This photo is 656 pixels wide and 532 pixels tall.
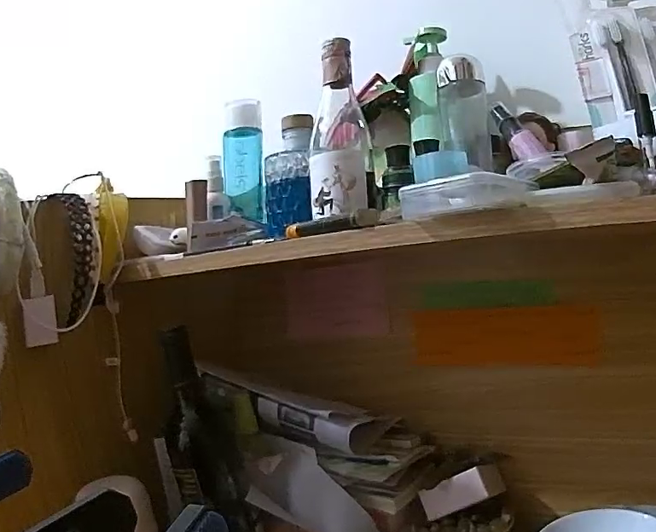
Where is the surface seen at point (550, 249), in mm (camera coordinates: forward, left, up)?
(489, -218, 21)

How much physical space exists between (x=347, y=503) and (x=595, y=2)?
54.4 cm

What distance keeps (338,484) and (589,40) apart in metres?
0.495

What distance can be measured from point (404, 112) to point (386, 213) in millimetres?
202

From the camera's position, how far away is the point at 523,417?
51.1 centimetres

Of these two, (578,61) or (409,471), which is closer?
(578,61)

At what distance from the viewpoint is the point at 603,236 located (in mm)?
456

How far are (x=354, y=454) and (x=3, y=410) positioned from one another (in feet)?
1.184

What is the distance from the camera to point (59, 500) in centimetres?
45.5

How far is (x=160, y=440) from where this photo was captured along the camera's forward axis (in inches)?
21.55

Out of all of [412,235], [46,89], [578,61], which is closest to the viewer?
[412,235]

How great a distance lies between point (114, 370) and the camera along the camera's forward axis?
0.541m

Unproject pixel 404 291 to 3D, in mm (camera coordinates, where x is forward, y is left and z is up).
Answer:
(587, -86, -28)

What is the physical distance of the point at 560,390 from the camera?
1.598 feet

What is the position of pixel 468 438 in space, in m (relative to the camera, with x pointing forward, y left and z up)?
(0.549, -0.155, -0.192)

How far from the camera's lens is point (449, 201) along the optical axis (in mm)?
306

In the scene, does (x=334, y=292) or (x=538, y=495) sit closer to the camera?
(x=538, y=495)

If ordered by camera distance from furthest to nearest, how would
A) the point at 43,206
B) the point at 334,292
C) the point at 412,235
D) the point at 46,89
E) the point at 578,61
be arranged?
the point at 46,89 → the point at 334,292 → the point at 43,206 → the point at 578,61 → the point at 412,235

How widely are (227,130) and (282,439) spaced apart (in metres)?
0.339

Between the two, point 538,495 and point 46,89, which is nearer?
point 538,495

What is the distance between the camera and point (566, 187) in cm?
28.5

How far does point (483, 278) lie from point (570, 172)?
0.245m

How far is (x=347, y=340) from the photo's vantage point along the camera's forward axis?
63.4 cm
